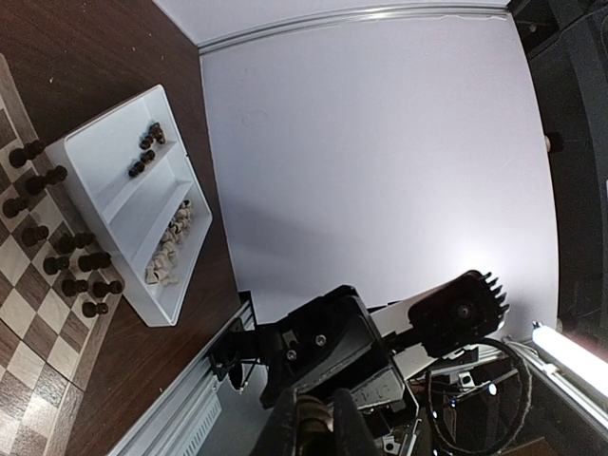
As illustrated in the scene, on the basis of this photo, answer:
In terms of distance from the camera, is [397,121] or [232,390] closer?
[232,390]

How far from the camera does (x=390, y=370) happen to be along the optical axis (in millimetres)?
171

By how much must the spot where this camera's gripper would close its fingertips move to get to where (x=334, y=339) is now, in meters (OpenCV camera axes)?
(0.010, 0.001, 0.070)

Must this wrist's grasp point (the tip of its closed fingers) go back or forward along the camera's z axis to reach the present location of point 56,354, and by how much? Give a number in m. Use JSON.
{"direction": "forward", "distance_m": 0.110}

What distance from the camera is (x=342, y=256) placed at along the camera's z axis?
825 millimetres

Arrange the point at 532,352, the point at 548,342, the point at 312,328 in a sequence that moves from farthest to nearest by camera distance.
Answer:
the point at 532,352
the point at 548,342
the point at 312,328

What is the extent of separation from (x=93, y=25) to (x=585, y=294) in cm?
283.2

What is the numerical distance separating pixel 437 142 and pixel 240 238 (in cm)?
58.2

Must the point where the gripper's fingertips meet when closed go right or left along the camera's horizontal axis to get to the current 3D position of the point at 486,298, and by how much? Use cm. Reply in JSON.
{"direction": "right", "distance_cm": 9.0}

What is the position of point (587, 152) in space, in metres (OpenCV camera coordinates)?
(1.925, -0.597, 1.619)

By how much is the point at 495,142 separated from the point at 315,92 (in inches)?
20.13

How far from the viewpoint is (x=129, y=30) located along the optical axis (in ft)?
1.34

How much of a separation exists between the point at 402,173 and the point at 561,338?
57.8 centimetres

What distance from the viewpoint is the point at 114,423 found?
0.891ft

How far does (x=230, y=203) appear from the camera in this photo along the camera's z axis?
83.2 centimetres

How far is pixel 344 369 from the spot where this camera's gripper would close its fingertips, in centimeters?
6.5

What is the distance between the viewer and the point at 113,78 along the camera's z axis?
0.37 meters

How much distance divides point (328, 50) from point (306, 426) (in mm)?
905

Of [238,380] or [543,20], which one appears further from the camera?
[543,20]

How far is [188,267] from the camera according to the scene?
475 millimetres

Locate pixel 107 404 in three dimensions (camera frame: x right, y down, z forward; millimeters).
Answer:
(-228, 185, 272)

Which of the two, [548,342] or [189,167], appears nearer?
[189,167]

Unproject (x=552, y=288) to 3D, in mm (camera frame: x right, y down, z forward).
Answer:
(722, 153, 773)

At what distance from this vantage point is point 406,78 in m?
0.77

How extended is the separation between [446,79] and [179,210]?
75.4 centimetres

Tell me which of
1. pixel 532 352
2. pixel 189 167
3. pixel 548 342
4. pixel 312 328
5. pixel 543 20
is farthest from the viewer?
pixel 543 20

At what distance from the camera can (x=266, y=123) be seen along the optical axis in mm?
810
